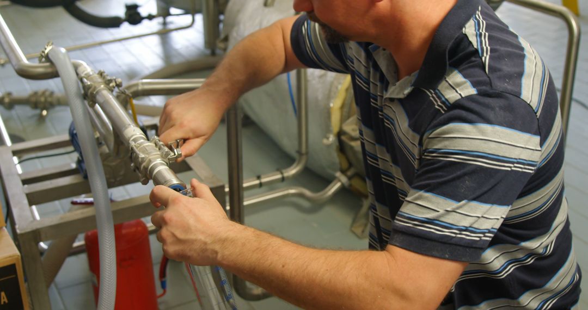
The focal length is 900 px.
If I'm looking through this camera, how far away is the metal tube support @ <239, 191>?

195 cm.

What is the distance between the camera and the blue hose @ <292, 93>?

Around 248 cm.

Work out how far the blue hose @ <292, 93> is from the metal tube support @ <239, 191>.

I'd say 59 cm.

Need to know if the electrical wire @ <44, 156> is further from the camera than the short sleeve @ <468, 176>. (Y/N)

Y

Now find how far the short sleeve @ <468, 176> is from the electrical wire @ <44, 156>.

142 cm

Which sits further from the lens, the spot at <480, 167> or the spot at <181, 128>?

The spot at <181, 128> is deeper.

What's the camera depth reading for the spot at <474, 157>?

129 cm, roughly.

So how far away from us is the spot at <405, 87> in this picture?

The camera is 142 cm from the spot at <405, 87>.

